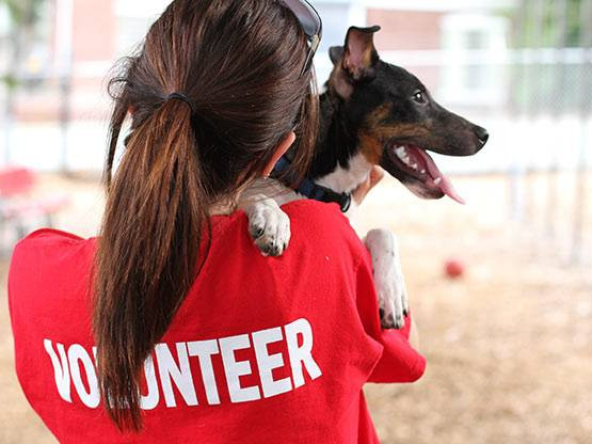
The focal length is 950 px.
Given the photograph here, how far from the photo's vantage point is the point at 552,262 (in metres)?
7.59

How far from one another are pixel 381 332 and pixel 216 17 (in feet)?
1.63

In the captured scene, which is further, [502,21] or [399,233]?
[502,21]

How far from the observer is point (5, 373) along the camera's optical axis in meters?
4.94

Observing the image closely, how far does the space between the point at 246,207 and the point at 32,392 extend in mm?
422

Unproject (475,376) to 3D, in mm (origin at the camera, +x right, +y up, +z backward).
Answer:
(903, -776, -4784)

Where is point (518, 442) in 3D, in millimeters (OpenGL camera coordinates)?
(941, -930, -4006)

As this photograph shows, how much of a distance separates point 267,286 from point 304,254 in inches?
2.7

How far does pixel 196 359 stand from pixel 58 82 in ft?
36.0

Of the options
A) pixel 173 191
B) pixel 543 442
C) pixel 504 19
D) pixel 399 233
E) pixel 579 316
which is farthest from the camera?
pixel 504 19

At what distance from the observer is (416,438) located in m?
4.10

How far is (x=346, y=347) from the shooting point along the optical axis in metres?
1.29

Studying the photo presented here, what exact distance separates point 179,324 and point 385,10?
10.6 meters

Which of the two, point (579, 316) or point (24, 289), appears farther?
point (579, 316)

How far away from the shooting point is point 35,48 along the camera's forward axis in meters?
12.8

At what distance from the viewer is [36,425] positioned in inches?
168

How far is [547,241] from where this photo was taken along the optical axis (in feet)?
27.4

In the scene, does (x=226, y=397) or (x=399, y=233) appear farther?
(x=399, y=233)

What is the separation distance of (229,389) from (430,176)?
651 millimetres

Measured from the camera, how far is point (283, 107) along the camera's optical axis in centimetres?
129

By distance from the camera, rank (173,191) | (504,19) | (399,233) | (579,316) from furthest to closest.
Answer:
1. (504,19)
2. (399,233)
3. (579,316)
4. (173,191)

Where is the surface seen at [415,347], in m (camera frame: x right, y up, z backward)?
(0.19, -0.20, -1.52)

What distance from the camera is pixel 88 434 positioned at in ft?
4.48
